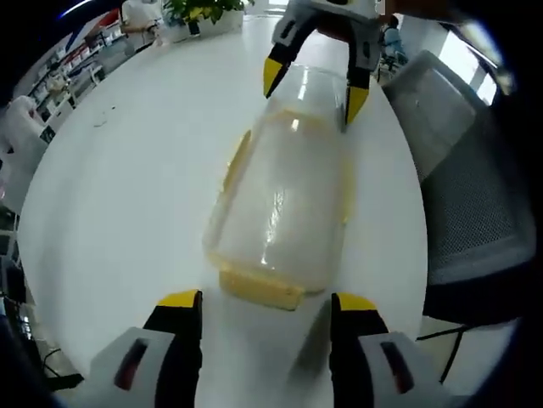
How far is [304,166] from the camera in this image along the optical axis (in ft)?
0.58

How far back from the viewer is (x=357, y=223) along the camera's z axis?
0.509ft

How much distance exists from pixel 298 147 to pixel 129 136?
0.26 metres

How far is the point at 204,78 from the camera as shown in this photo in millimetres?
261

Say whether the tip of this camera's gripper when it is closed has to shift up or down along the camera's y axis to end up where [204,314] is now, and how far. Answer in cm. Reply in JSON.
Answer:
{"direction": "down", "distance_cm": 3.5}

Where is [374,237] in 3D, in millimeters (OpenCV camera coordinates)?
(100, 26, 150)

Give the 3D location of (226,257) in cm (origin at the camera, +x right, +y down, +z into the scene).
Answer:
(-3.6, 3.9, 14.2)

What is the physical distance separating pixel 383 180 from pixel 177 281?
23.6cm

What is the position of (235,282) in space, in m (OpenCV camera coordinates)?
(-0.027, 0.057, 0.133)

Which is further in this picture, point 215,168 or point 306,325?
point 215,168

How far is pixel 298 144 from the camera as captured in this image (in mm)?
189

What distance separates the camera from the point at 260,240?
5.82 inches

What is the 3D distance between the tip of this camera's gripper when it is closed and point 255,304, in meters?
0.03

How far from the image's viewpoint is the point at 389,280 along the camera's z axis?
0.13 meters

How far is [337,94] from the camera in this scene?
23.9 centimetres

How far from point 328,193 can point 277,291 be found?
100mm

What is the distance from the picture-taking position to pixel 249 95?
229 millimetres

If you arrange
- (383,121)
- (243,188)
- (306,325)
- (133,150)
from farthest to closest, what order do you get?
1. (383,121)
2. (133,150)
3. (243,188)
4. (306,325)

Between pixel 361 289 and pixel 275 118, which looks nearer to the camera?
pixel 361 289

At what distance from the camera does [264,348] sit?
0.11m

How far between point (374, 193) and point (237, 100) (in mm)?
219

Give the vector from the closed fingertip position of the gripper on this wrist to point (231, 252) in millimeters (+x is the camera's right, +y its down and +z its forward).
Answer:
(-29, -15, 19)

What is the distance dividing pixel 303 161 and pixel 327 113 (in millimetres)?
101

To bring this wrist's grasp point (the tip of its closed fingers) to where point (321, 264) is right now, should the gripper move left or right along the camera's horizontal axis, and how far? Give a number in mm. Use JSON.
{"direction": "right", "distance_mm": 46}

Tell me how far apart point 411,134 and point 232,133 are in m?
0.35

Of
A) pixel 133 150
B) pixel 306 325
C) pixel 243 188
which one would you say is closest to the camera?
pixel 306 325

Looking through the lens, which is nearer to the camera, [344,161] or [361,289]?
[361,289]
